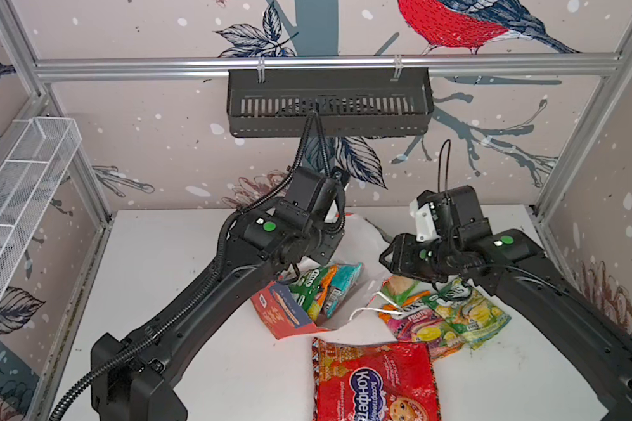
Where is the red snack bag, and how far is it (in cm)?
(380, 394), 85.3 cm
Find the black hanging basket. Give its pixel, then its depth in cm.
(255, 106), 95.4 cm
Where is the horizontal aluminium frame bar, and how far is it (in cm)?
(43, 67), 94.3 cm
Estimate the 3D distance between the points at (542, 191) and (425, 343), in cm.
59.6
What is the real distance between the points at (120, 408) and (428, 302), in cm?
70.8
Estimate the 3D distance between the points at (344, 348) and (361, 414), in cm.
14.6
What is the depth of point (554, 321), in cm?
51.3
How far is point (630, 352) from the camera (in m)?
0.468
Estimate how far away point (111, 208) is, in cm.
126.9
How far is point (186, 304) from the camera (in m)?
0.506
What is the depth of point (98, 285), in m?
1.102
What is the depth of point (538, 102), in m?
1.035
